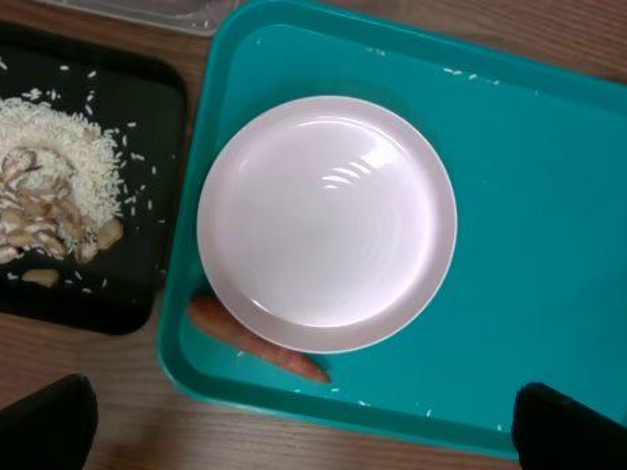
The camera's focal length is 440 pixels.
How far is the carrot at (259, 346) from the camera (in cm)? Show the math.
Actual span: about 11.2 cm
Endpoints: (190, 302), (312, 380)
Span in the image = sqrt((312 - 190)^2 + (380 - 302)^2) = 145 px
Depth = focal length * actual span / span in the image = 440 * 11.2 / 145 = 34.0 cm
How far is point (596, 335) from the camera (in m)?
0.363
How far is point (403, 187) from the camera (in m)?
0.325
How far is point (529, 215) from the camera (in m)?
0.342
